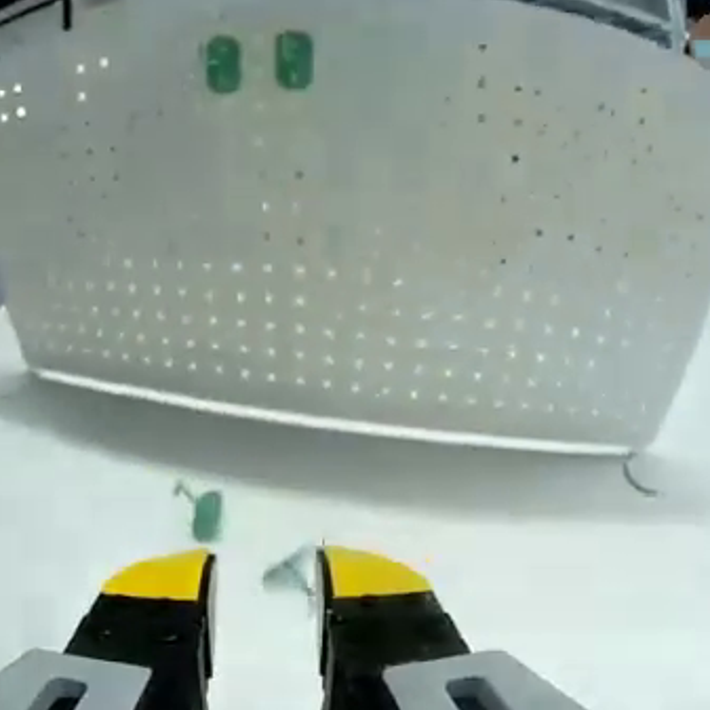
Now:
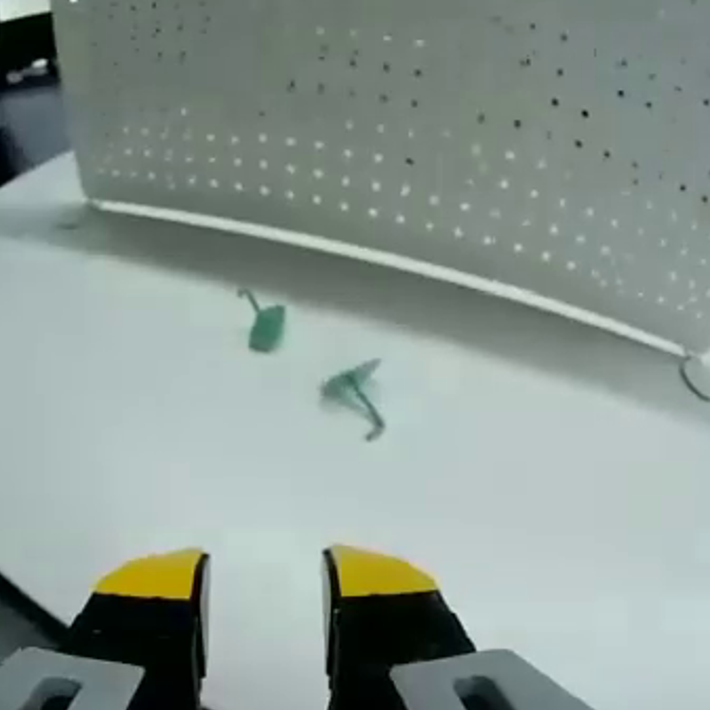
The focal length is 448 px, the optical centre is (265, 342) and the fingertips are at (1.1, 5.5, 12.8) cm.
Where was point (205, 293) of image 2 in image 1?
[146, 478]
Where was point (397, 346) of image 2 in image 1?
[334, 520]
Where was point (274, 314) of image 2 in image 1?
[212, 501]
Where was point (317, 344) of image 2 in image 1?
[255, 534]
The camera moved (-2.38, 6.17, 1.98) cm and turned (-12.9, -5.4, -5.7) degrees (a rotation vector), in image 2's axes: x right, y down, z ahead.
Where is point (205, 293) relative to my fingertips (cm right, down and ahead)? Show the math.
Same point in image 1: (146, 478)
Lens distortion: too large to triangulate
Depth ≈ 36.2 cm
Right of the camera = (x − centre x) × depth ÷ focal length = (205 − 265) × 36.2 ÷ 448 = -4.8 cm
Down from the camera = (y − centre y) × depth ÷ focal length = (293 − 342) × 36.2 ÷ 448 = -4.0 cm
Offset = (right, down, depth) − fingertips = (-4.8, -4.0, 36.2) − (1.1, 5.5, 12.8) = (-5.9, -9.5, 23.4) cm
Is that point where the fingertips would close? no
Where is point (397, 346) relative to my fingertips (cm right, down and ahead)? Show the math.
Same point in image 1: (334, 520)
Lens distortion: too large to triangulate
Depth ≈ 31.2 cm
Right of the camera ≈ 9.5 cm
Down from the camera ≈ 0.3 cm
Offset = (right, down, depth) − fingertips = (9.5, 0.3, 31.2) − (1.1, 5.5, 12.8) = (8.4, -5.2, 18.4) cm
Is that point where the fingertips would close? no
